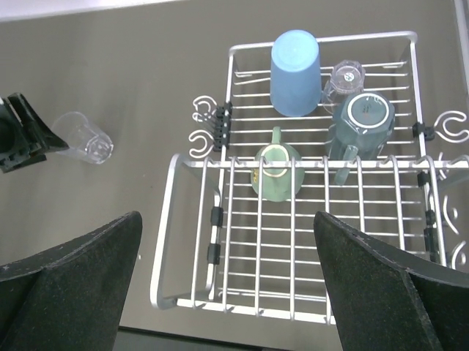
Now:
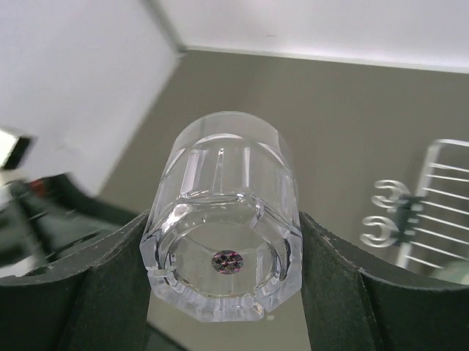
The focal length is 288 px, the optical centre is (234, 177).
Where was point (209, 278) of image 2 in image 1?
out of view
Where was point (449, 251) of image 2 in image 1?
[254, 141]
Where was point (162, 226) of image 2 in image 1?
moved
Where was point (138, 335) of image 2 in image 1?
on the gripper
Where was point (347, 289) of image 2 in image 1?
on the gripper
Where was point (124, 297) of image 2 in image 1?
on the gripper
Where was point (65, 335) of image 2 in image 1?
on the gripper
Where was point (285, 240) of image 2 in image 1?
moved
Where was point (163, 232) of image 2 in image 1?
moved
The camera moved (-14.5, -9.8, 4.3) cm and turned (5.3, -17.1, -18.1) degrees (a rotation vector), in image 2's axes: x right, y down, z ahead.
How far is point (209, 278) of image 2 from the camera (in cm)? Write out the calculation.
In image 1: out of view, so can't triangulate
Estimated depth ≈ 12.0 cm
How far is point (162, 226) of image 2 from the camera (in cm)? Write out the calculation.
In image 1: it moved, so can't triangulate
Estimated depth ≈ 11.0 cm
